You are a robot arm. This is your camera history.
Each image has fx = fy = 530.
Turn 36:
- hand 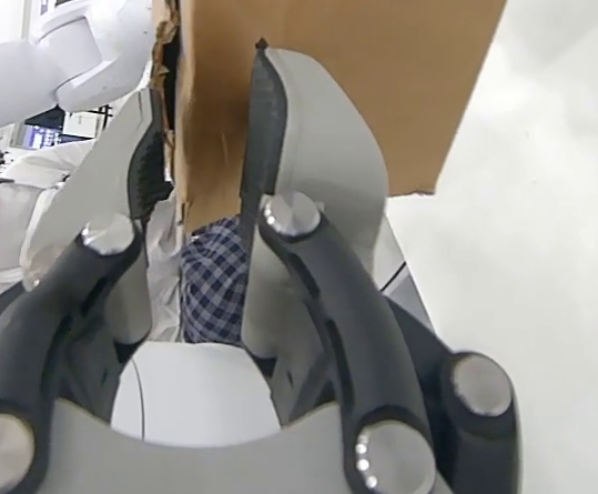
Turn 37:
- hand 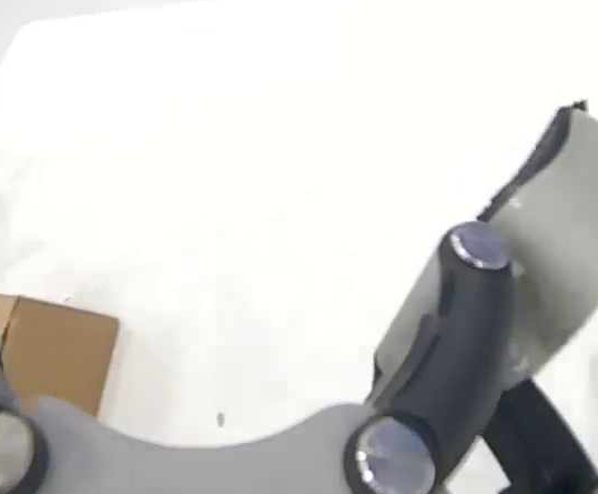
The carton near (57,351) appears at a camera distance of 34.0 cm.
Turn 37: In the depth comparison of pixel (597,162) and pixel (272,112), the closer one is pixel (597,162).
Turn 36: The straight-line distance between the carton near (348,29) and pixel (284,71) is 4.4 cm.
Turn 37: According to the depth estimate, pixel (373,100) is 28.6 cm from the camera.
